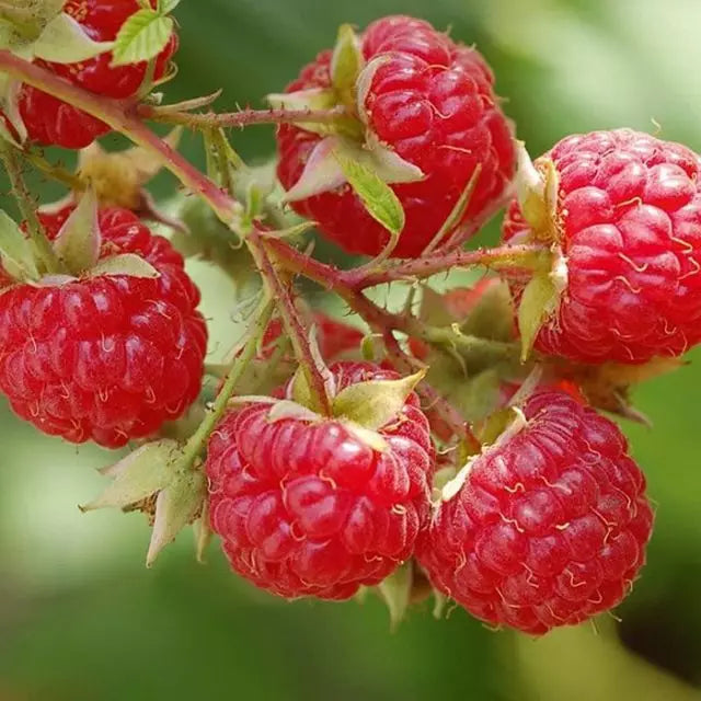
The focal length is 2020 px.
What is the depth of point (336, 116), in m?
0.160
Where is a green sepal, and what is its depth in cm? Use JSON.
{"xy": [175, 509], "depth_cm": 15.1}
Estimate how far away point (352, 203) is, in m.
0.166
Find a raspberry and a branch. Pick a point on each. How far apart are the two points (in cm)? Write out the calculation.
Raspberry: at (417, 128), depth ≈ 16.0 cm
Branch: at (238, 117), depth ≈ 14.9 cm
Offset across the image ≈ 1.4 cm
Depth offset = 16.0 − 14.9 = 1.1 cm
Straight-line distance = √(offset across the image² + depth offset²) = √(1.4² + 1.1²) = 1.8 cm
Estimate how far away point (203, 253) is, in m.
0.186
